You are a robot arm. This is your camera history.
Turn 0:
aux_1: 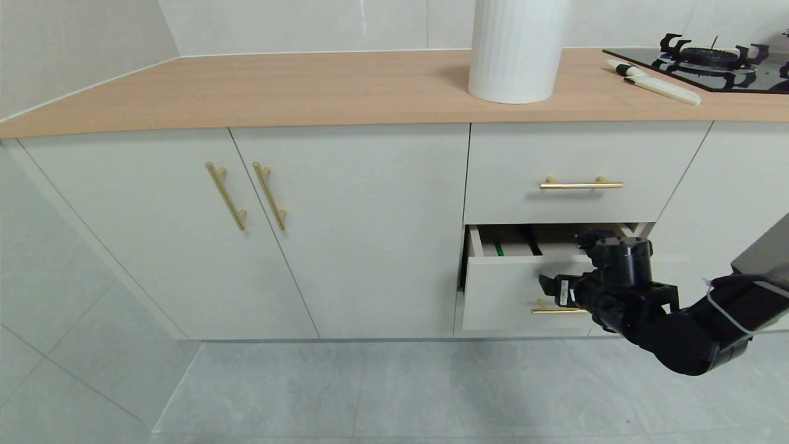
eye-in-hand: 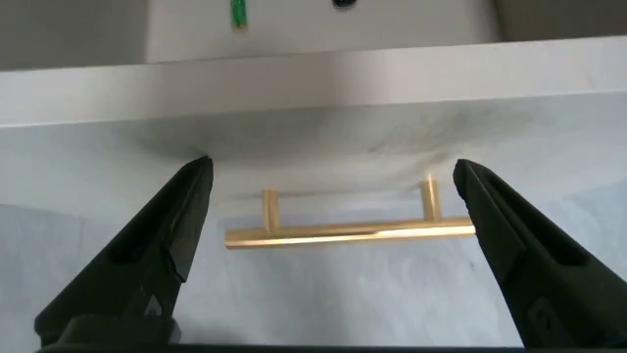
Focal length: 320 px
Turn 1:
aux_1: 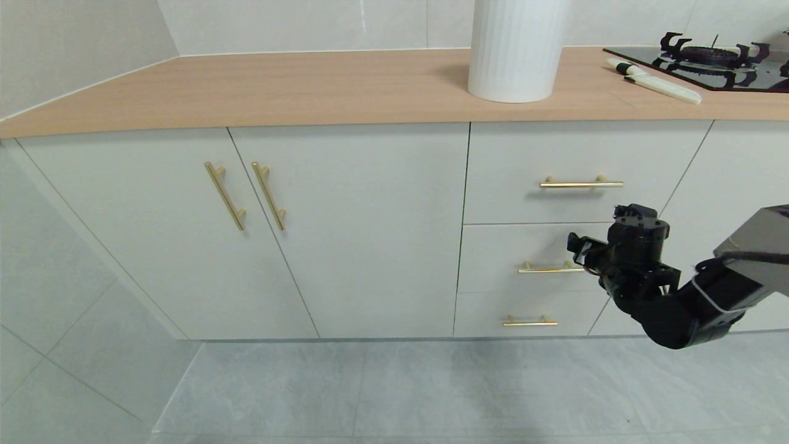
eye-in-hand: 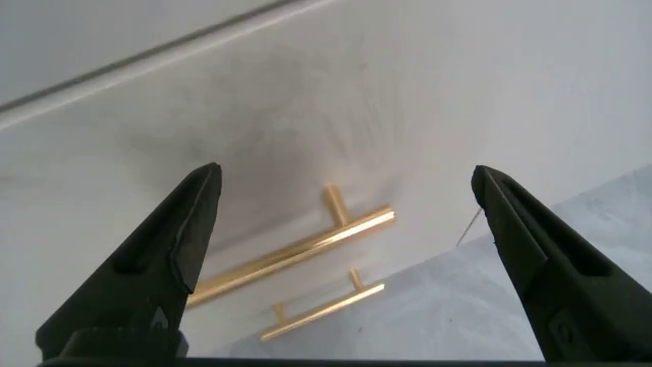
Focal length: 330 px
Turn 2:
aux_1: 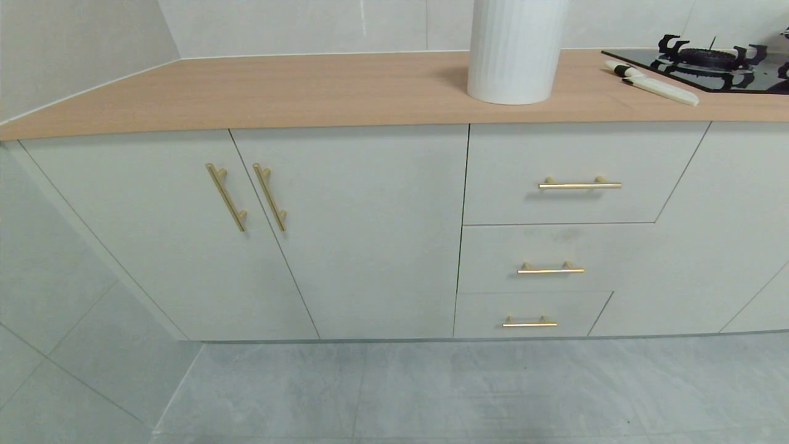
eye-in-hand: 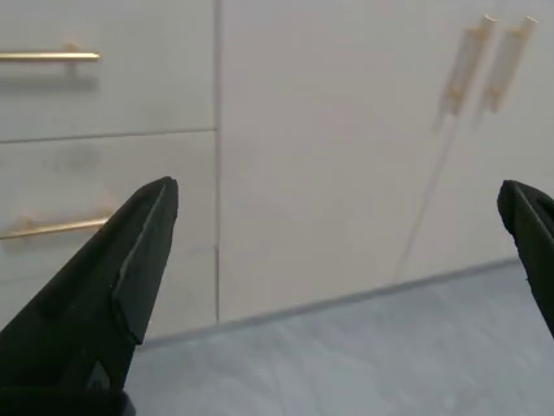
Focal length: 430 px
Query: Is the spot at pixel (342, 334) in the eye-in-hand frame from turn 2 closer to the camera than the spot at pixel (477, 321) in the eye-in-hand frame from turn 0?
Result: no
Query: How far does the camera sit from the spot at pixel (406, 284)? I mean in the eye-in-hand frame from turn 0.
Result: roughly 591 millimeters
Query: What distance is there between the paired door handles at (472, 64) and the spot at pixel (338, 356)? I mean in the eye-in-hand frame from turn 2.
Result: roughly 673 millimeters
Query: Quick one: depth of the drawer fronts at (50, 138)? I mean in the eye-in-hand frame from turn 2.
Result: roughly 557 millimeters
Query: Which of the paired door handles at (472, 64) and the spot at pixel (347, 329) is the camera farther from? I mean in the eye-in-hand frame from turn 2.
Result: the spot at pixel (347, 329)
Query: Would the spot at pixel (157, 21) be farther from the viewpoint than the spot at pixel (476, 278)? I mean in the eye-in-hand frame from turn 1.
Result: no
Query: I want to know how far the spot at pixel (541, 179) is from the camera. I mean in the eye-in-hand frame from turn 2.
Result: roughly 964 millimeters
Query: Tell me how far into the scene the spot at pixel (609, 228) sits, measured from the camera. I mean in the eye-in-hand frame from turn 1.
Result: roughly 606 millimeters
